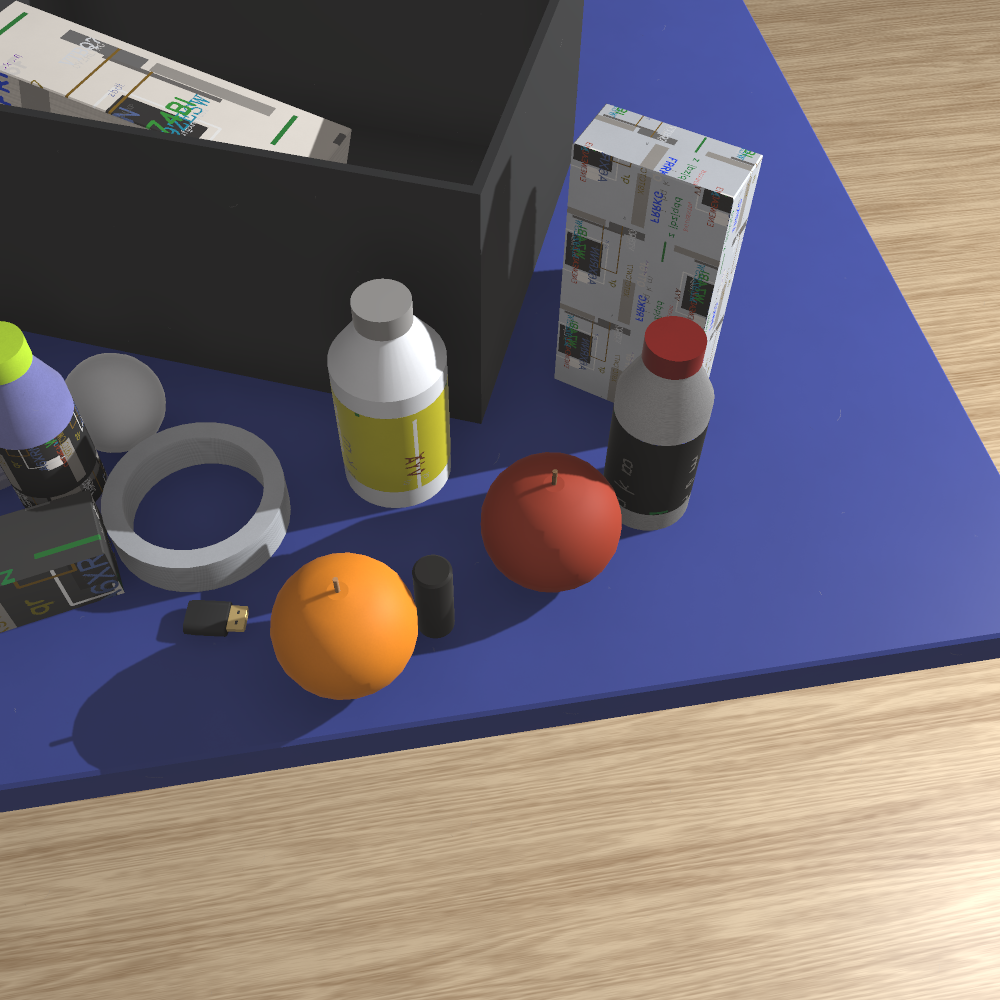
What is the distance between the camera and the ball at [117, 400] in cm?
60.8 centimeters from the camera.
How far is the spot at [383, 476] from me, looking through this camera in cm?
That's 60.5 centimeters.
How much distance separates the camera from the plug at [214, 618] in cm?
It's 57.6 centimeters away.
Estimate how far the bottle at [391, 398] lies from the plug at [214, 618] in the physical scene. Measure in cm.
Straight line: 14.8 centimeters.
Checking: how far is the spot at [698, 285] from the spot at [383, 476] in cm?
approx 19.5 centimeters
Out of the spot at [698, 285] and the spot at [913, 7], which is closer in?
The nearer one is the spot at [698, 285].
